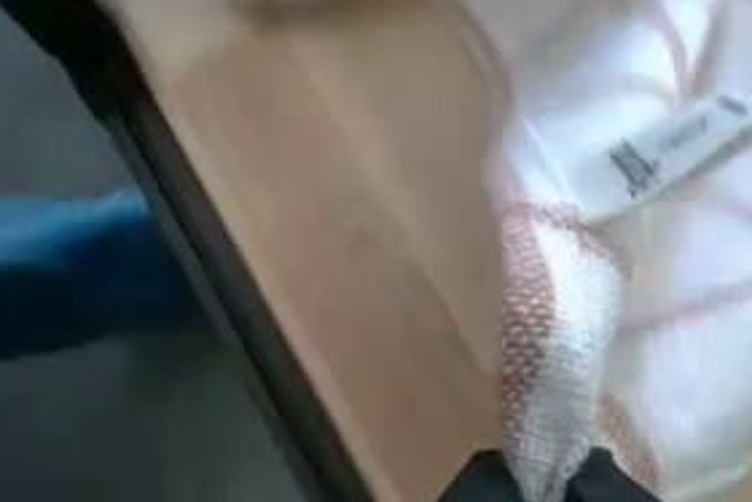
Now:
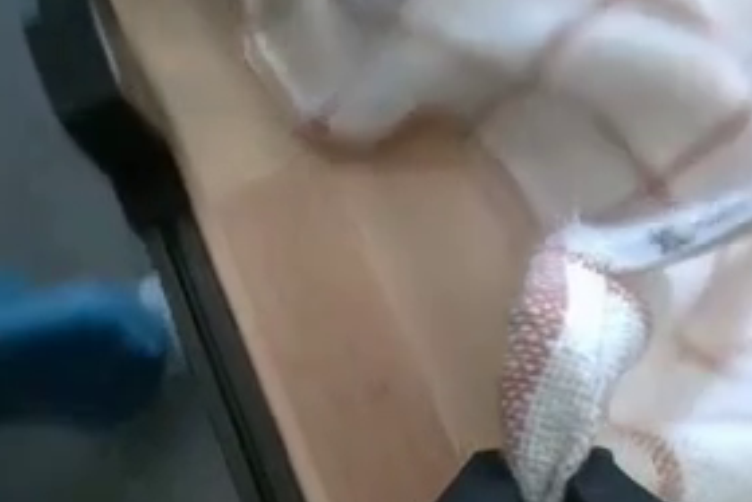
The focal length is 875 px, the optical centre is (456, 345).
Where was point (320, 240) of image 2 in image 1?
[282, 100]
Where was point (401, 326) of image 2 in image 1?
[374, 175]
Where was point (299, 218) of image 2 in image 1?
[258, 81]
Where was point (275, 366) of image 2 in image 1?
[253, 231]
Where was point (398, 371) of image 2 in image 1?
[377, 221]
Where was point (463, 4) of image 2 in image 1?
out of view
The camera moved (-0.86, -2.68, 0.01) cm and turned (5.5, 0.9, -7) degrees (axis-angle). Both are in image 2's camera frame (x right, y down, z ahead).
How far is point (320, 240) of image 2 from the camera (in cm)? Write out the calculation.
Same point in image 1: (282, 100)
Lens distortion: small
With the camera's turn undone = (282, 100) rotated by (-5.5, -0.9, 7) degrees = (297, 168)
Shift in y = 168 - 240 = -72 px
Pixels from centre = 168 - 345 = -177 px
Depth = (focal length × move down - pixels from centre × move ahead) / shift = (875 × (-2.68) - (-177) × 0.01) / (-72) = (-2345 - (-1.77)) / (-72) = -2343.23 / (-72) = 32.5 cm
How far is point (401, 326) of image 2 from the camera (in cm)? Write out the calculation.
Same point in image 1: (374, 175)
Lens distortion: small
With the camera's turn undone = (374, 175) rotated by (-5.5, -0.9, 7) degrees = (377, 251)
Shift in y = 251 - 326 = -75 px
Pixels from centre = 251 - 345 = -94 px
Depth = (focal length × move down - pixels from centre × move ahead) / shift = (875 × (-2.68) - (-94) × 0.01) / (-75) = (-2345 - (-0.94)) / (-75) = -2344.06 / (-75) = 31.3 cm
